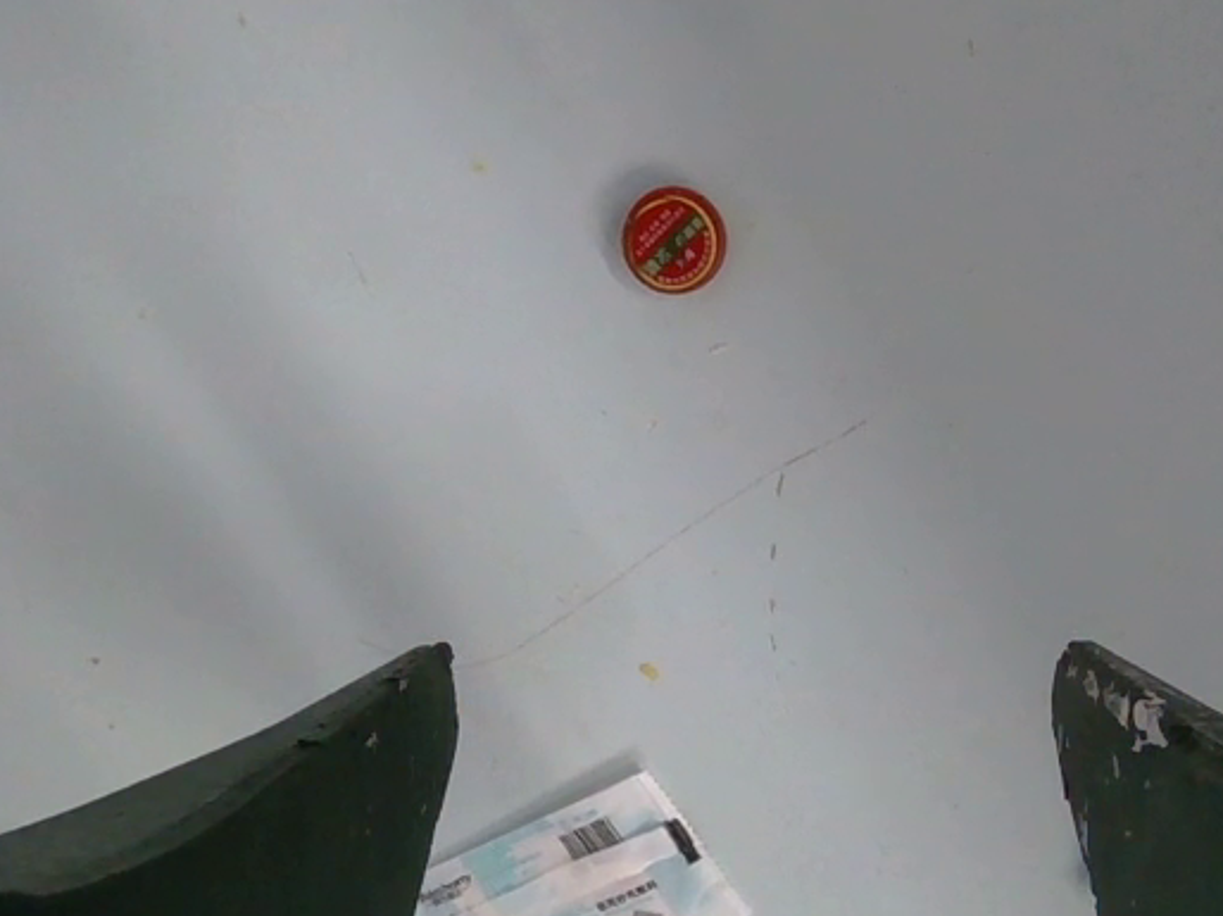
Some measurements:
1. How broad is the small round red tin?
The small round red tin: about 27 mm.
